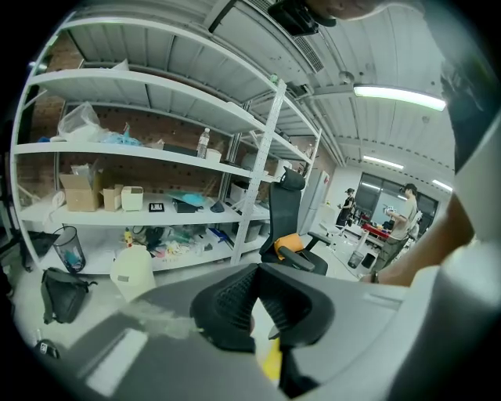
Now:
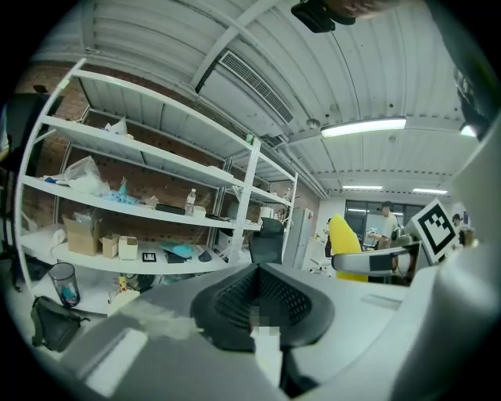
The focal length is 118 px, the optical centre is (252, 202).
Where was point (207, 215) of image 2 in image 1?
[221, 161]
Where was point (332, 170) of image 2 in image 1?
[355, 136]
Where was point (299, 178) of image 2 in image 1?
[321, 136]
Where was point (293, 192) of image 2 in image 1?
[315, 149]
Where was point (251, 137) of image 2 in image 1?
[276, 78]
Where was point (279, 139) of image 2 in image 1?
[303, 89]
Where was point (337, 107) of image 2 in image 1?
[373, 67]
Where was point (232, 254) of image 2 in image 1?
[246, 206]
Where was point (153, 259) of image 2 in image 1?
[161, 209]
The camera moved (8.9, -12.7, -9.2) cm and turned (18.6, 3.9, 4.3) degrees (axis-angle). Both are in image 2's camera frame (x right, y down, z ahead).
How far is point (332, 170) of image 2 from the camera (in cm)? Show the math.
Match in image 1: (355, 136)
Lens distortion: too large to triangulate
Depth ≈ 279.5 cm
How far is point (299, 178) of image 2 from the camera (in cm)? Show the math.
Match in image 1: (321, 136)
Lens distortion: too large to triangulate
Depth ≈ 304.3 cm
